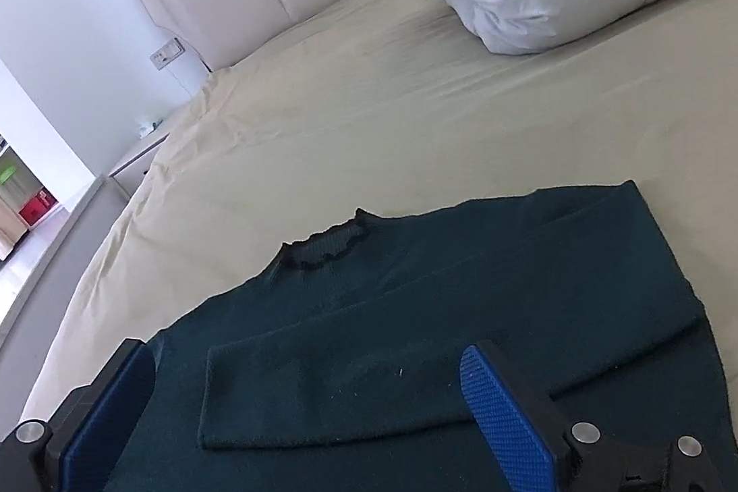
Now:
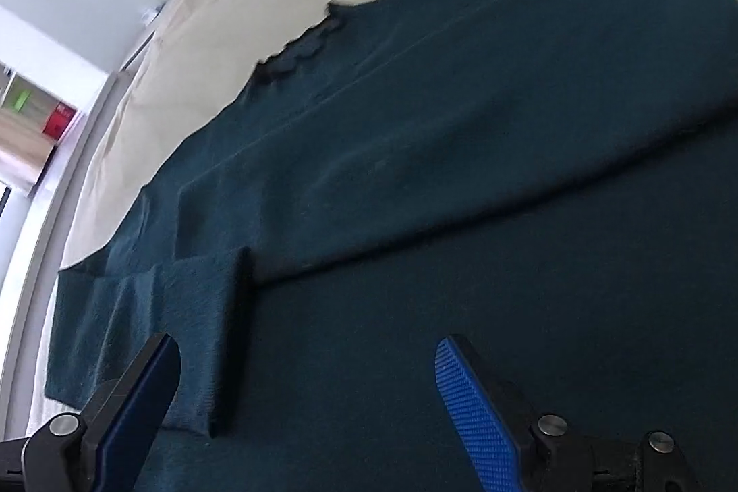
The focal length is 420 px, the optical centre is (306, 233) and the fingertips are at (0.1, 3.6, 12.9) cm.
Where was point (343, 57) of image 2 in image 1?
[366, 265]
